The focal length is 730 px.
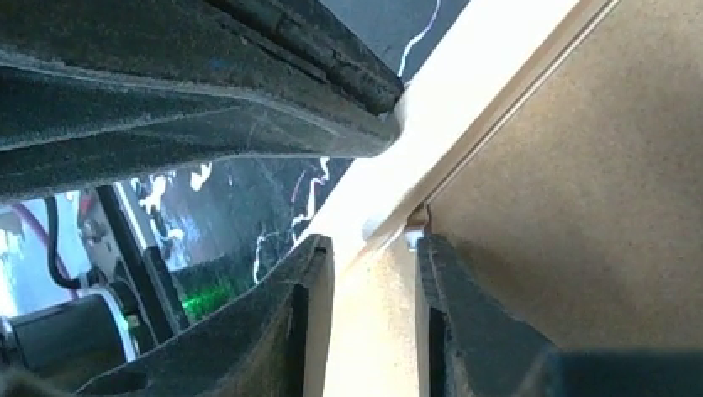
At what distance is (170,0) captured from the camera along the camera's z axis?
94 millimetres

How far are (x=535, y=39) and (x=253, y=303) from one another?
57 mm

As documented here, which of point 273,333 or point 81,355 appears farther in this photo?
point 81,355

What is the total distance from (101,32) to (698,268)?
86mm

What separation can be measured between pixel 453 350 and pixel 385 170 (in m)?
0.067

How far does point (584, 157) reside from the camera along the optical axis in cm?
11.6

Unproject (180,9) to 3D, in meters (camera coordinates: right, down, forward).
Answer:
(-0.022, -0.025, 0.095)

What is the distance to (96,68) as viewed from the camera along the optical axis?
8.5 cm

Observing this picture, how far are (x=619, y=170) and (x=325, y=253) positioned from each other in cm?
5.8

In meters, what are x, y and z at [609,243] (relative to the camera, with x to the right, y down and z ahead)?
(0.042, 0.007, 0.116)

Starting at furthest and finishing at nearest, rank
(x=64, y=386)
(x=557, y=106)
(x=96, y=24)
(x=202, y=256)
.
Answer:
1. (x=64, y=386)
2. (x=202, y=256)
3. (x=557, y=106)
4. (x=96, y=24)

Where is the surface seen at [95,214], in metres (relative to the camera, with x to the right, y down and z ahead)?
(-0.147, 0.009, 0.433)

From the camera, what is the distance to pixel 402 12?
0.162 meters

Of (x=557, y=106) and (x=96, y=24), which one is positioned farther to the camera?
(x=557, y=106)

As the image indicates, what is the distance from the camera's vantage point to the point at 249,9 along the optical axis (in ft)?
0.341

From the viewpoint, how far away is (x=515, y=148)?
128 millimetres

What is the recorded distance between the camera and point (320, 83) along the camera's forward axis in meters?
0.120

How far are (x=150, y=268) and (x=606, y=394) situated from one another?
0.371 m

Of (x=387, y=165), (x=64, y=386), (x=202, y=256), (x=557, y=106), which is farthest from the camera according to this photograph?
(x=64, y=386)

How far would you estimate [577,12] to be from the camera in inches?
4.06

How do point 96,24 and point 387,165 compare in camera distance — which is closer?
point 96,24

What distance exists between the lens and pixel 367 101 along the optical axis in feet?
0.431

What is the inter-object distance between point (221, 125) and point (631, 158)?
0.223ft
